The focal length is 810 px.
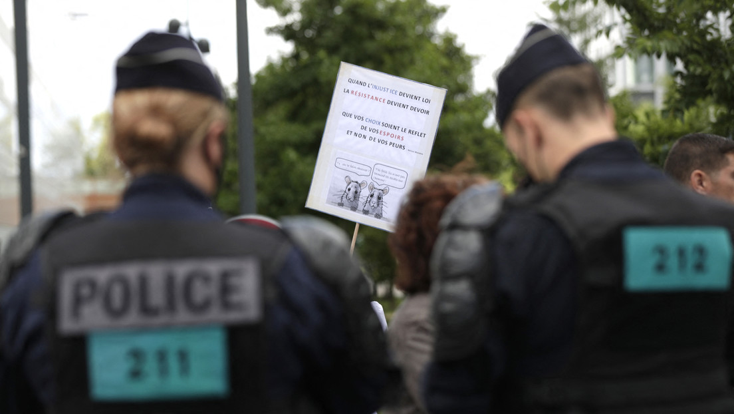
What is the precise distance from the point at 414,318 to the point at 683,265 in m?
0.92

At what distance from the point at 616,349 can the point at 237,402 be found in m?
0.81

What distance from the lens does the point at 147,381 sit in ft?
5.39

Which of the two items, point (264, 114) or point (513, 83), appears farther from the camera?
point (264, 114)

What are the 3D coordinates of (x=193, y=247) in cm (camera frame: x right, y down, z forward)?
(-36, 8, 169)

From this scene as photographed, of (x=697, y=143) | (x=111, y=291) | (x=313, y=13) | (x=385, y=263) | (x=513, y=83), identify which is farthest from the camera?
(x=385, y=263)

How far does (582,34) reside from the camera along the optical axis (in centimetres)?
2877

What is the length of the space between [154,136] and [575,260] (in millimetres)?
947

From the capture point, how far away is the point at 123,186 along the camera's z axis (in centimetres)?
190

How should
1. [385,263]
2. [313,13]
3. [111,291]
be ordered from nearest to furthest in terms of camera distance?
[111,291] → [313,13] → [385,263]

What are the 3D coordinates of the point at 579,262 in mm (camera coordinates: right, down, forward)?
(461, 121, 1762)

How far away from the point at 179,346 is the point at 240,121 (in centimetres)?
733

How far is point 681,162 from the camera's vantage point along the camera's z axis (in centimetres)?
400

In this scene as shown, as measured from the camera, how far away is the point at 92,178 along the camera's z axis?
2617cm

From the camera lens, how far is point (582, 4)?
6582 mm

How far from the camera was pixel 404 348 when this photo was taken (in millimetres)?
2504

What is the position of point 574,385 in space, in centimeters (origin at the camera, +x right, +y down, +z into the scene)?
(44, 38, 174)

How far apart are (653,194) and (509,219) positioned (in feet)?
1.08

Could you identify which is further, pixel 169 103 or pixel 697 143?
pixel 697 143

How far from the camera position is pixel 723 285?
6.05 feet

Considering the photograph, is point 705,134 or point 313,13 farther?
point 313,13

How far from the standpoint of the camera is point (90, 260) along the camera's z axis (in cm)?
168

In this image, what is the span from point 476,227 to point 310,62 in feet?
62.7
